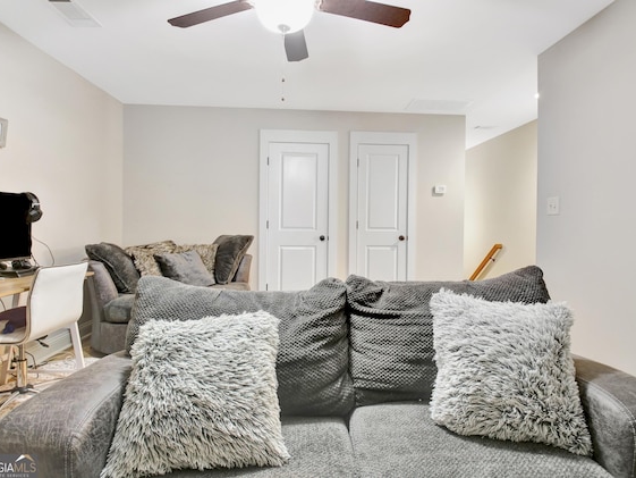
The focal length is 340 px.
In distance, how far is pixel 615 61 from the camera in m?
2.02

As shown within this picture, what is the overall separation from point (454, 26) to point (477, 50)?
446mm

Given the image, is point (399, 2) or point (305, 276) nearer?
point (399, 2)

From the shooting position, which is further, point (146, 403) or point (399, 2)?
point (399, 2)

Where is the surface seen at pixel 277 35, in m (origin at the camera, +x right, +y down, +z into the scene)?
(-0.29, -1.45, 2.47)

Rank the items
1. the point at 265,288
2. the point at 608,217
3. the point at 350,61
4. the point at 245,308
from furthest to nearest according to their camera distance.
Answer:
the point at 265,288, the point at 350,61, the point at 608,217, the point at 245,308

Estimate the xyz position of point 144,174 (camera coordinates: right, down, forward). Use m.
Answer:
(-1.99, -0.75, 4.04)

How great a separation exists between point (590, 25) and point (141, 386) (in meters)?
3.17

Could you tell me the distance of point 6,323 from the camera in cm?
197

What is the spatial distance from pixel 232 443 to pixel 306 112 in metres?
3.80

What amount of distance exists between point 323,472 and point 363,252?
3.35 meters

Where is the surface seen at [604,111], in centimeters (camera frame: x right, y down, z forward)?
(179, -79, 209)

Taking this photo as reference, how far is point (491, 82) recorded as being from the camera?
3198mm

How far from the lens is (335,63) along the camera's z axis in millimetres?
2877

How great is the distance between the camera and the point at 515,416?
962 millimetres

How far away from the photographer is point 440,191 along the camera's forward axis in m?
4.17

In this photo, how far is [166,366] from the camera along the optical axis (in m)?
0.98

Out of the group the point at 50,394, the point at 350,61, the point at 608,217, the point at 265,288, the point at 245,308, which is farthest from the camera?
the point at 265,288

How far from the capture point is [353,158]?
13.5 ft

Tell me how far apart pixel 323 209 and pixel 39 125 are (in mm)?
2691

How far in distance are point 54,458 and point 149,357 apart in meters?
0.28

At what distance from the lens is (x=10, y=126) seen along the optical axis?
2518mm
